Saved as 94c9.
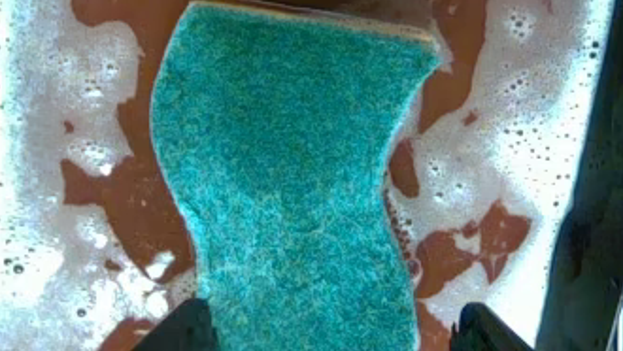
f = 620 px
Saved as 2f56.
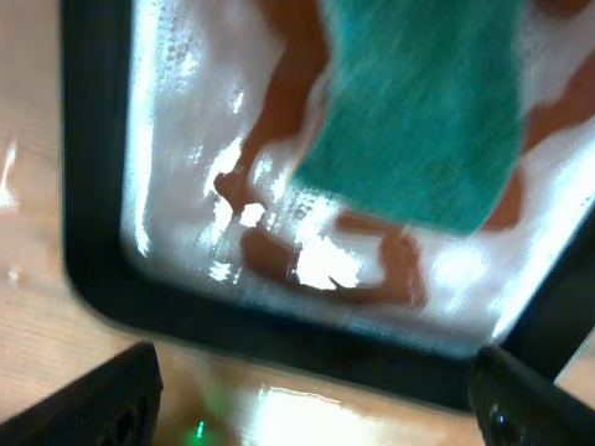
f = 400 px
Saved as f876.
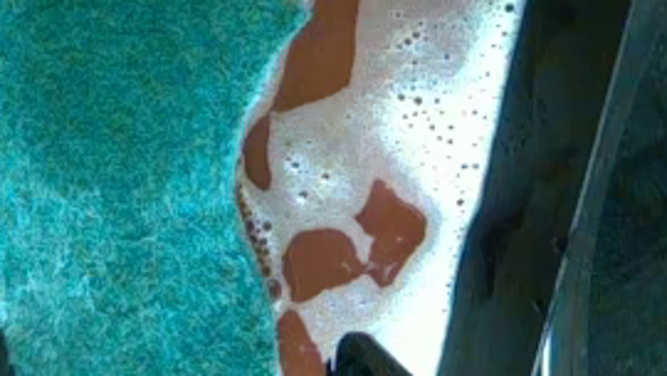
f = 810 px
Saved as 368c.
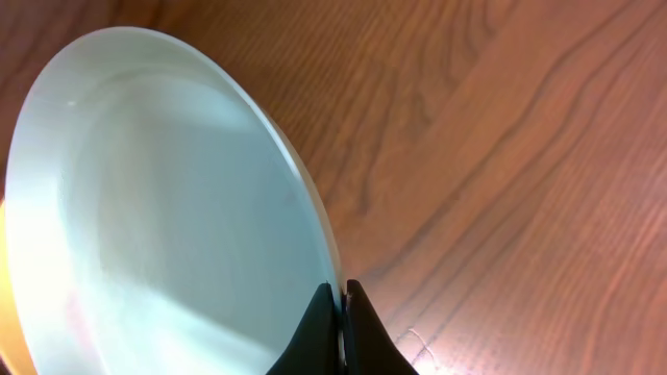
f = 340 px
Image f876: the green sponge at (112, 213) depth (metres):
0.156
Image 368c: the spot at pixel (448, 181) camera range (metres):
0.225
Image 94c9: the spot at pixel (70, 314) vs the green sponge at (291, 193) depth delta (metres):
0.030
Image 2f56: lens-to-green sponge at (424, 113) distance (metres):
0.118
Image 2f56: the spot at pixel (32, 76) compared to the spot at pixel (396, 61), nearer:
spot at pixel (396, 61)
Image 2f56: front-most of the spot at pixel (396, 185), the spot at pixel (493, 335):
spot at pixel (396, 185)
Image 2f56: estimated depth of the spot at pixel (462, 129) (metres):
0.119
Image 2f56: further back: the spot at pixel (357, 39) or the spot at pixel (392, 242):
spot at pixel (392, 242)
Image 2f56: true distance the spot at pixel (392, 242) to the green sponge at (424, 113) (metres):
0.060
